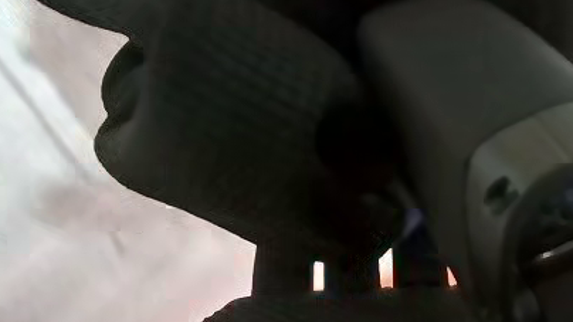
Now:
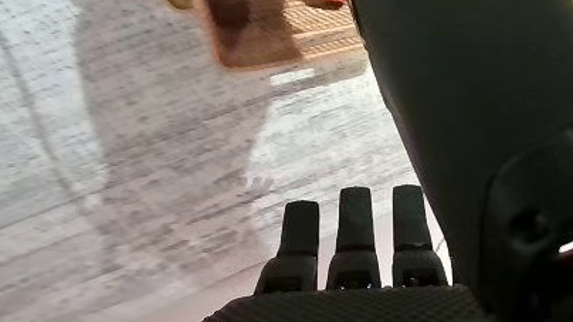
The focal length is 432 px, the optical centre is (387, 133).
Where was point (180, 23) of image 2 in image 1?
out of view
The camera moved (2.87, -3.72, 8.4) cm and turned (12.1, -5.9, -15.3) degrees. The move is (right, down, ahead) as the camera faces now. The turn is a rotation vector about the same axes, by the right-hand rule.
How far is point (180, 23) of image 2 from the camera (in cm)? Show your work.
In image 1: out of view, so can't triangulate
Depth by eye ≈ 52.7 cm
